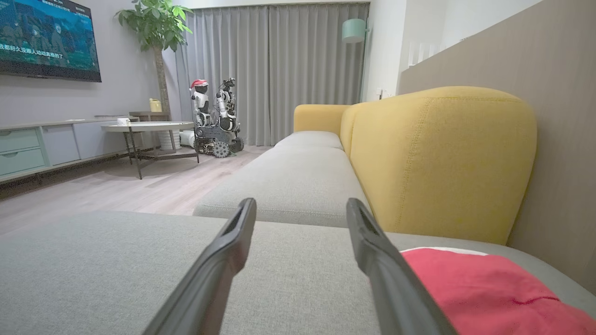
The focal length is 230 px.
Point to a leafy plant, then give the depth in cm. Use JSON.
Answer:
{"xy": [159, 27], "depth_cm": 272.9}

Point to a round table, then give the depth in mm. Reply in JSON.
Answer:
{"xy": [149, 126], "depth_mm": 1957}

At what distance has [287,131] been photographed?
3.716m

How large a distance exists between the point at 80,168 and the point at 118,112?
77.0cm

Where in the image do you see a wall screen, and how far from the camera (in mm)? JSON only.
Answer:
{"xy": [46, 39], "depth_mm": 1813}

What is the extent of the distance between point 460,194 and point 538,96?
305 millimetres

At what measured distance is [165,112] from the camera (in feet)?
9.847

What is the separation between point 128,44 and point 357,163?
318.0cm

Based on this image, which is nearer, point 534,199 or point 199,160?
point 534,199

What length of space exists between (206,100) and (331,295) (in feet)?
12.399

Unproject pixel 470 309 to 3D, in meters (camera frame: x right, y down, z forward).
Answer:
(0.162, 0.116, 0.212)

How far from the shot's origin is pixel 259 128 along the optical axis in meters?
3.752

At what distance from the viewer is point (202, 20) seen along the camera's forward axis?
3346 mm

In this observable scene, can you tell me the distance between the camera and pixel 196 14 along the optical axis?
130.97 inches

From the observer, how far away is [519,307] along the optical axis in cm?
20.8

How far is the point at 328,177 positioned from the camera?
2.907ft

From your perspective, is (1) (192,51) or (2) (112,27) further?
(1) (192,51)

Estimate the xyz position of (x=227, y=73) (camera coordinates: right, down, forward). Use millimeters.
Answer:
(-1094, -1750, 3547)

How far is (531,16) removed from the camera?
537mm

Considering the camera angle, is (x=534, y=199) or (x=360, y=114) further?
(x=360, y=114)
